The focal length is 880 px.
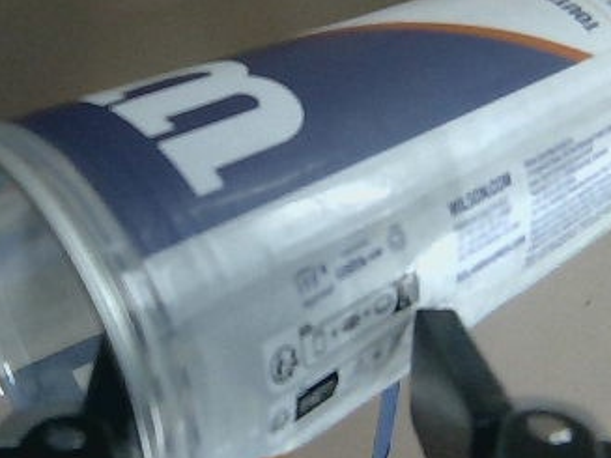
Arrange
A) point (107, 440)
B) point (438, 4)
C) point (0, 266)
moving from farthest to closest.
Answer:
point (438, 4), point (0, 266), point (107, 440)

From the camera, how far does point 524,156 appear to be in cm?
17.6

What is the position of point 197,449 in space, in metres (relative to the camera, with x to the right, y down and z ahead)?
(-0.015, 0.031, 0.126)

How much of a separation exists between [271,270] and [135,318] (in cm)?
2.4

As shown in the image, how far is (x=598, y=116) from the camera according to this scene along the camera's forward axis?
0.639 feet

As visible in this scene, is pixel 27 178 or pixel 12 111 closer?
pixel 27 178

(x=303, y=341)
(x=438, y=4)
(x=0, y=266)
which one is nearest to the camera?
(x=303, y=341)

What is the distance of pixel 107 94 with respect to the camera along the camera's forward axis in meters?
0.145

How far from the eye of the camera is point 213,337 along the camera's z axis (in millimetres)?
124

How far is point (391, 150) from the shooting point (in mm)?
154

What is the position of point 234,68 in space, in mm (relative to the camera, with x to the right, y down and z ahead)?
(-13, -29, 156)

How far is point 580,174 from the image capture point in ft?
0.623

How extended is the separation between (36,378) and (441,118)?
0.314ft

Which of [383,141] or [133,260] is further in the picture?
[383,141]

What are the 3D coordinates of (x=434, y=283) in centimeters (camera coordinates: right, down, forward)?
(2.2, 0.9, 15.9)

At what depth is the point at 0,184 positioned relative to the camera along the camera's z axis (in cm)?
15.7

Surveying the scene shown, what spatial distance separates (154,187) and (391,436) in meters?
0.227

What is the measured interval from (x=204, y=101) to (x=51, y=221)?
37 mm

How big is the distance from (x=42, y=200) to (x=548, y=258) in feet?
0.380

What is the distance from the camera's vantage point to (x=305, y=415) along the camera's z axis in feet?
0.470

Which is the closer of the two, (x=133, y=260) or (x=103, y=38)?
(x=133, y=260)

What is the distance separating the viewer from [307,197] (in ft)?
0.457

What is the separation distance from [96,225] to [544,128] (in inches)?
4.01
